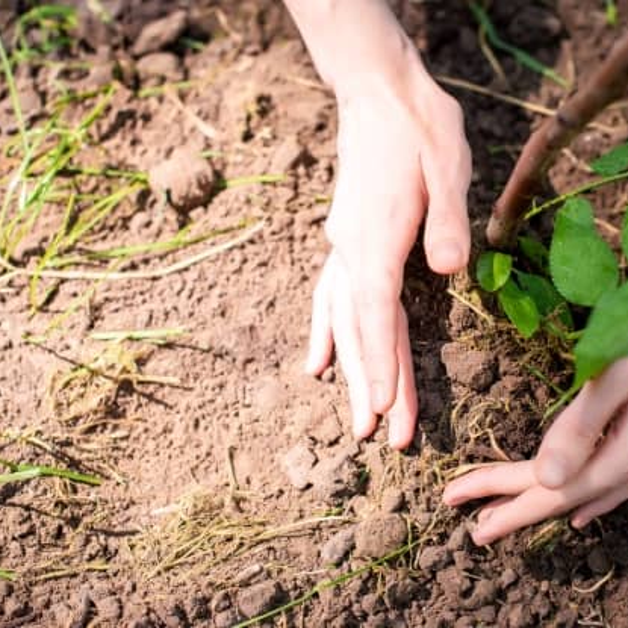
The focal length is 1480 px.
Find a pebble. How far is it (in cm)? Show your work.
Position in the image: (183, 180)
Edge pixels: (149, 176), (214, 183)
Apparent size = √((214 - 149)² + (183 - 176)²) = 65 px
True size ≈ 2.8 cm
Depth = focal length · true size / apparent size = 1480 · 2.8 / 65 = 63.8 cm
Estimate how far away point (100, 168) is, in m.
0.650
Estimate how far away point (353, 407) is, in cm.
57.9
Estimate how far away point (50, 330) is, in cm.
61.7
